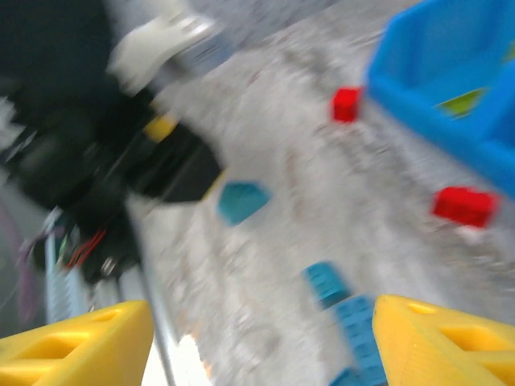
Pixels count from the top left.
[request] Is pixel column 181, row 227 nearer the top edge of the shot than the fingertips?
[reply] Yes.
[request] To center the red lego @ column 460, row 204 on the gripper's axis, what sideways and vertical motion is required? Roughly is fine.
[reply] Right by 19 cm, down by 6 cm.
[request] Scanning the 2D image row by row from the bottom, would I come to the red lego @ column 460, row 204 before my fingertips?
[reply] No.
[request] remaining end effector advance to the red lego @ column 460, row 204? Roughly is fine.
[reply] 18 cm.
